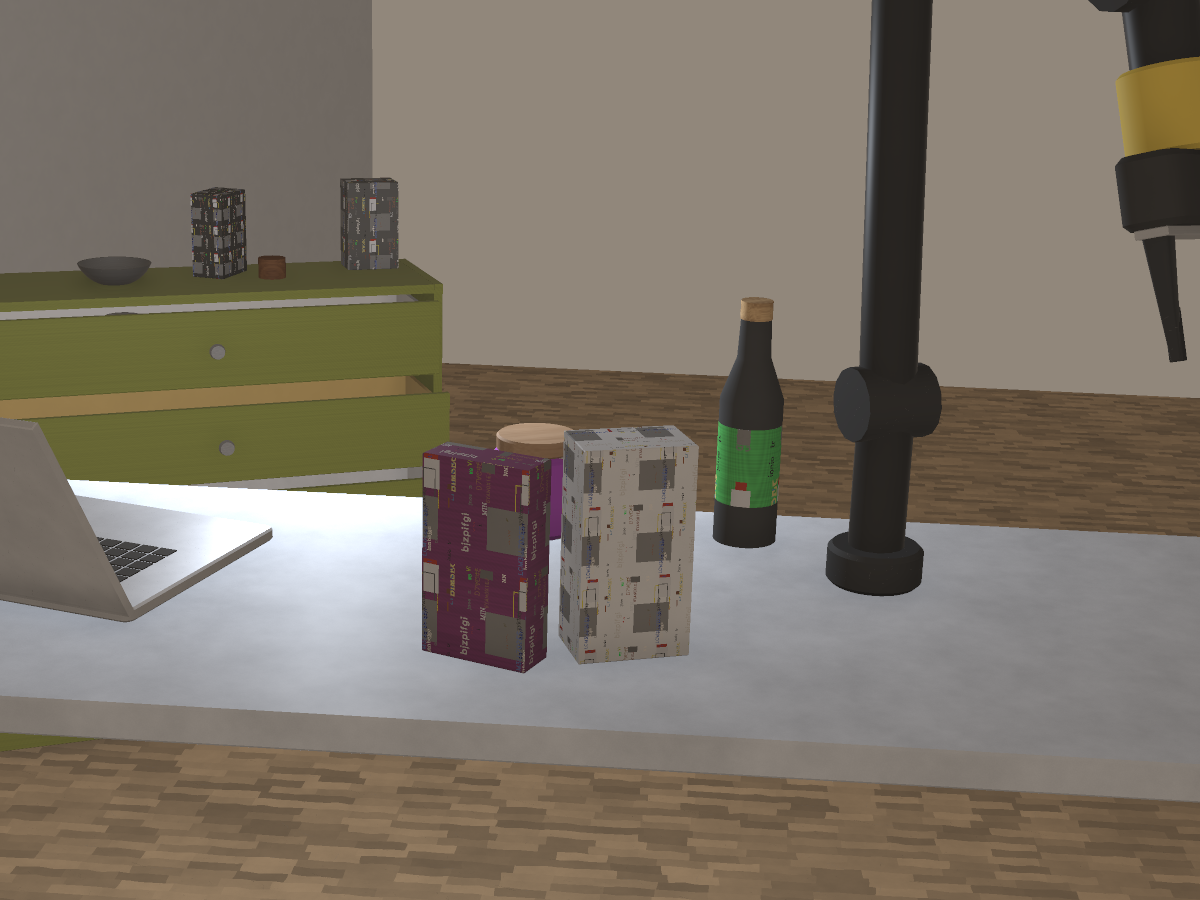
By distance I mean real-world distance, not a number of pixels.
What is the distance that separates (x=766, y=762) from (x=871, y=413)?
365mm

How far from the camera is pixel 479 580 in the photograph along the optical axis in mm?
1414

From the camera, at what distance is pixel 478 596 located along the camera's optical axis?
1.418 m

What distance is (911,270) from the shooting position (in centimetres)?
155.1

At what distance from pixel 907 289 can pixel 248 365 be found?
1.911 metres

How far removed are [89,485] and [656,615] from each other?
689 millimetres

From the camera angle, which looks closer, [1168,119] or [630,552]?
[1168,119]

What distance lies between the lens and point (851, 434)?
1588 mm

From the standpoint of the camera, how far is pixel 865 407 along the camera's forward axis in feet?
5.123

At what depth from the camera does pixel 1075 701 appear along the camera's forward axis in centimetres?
140.0

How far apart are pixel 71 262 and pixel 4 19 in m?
0.722

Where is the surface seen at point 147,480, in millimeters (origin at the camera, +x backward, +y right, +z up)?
(-3165, -784, -53)

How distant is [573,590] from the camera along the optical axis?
1440 millimetres

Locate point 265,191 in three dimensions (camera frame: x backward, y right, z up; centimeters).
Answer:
(-609.7, -111.6, 86.2)

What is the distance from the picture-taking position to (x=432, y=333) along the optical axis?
335.4 centimetres

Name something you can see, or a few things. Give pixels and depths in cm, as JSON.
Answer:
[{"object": "bottle", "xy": [749, 436], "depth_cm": 168.7}]

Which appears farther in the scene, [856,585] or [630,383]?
[630,383]

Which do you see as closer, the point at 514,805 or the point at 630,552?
the point at 630,552
